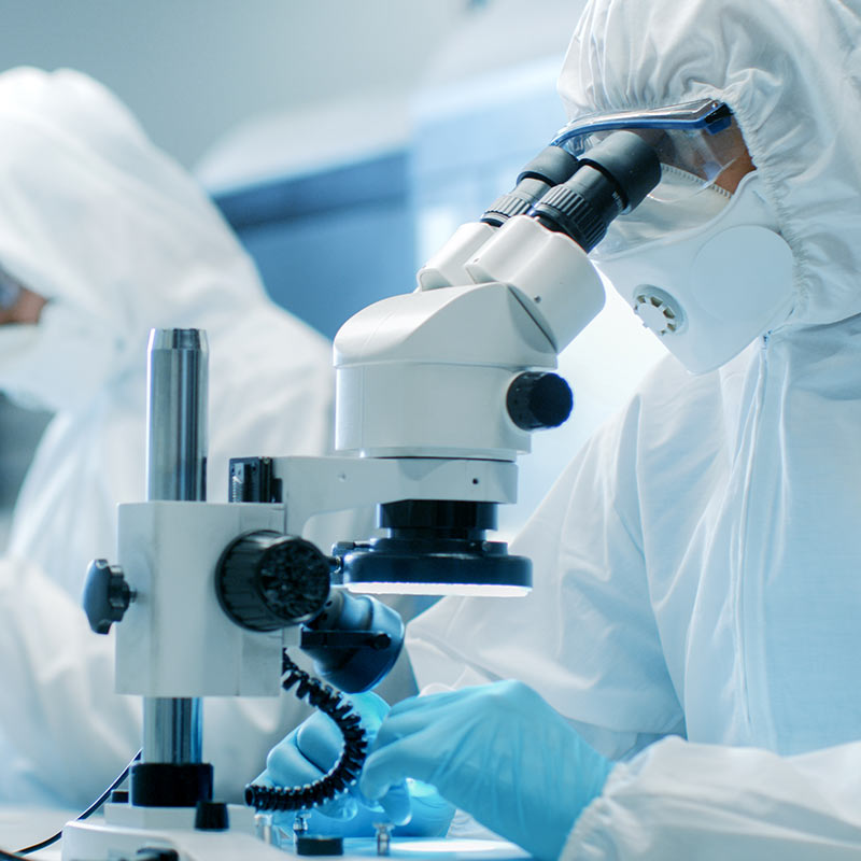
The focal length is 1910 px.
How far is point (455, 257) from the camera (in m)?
1.087
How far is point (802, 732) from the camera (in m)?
1.245
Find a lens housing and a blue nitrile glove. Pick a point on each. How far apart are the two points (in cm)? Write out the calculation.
Lens housing: pixel (601, 188), depth ≈ 110.8 cm
Blue nitrile glove: pixel (351, 805), depth ≈ 118.6 cm
Gap in the image plane ≈ 40.2 cm
Depth gap = 118.6 − 110.8 = 7.8 cm
Straight-line distance = √(gap in the image plane² + depth gap²) = √(40.2² + 7.8²) = 40.9 cm
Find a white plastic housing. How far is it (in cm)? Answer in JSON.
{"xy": [436, 375], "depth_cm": 105.2}
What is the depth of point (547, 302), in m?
1.075
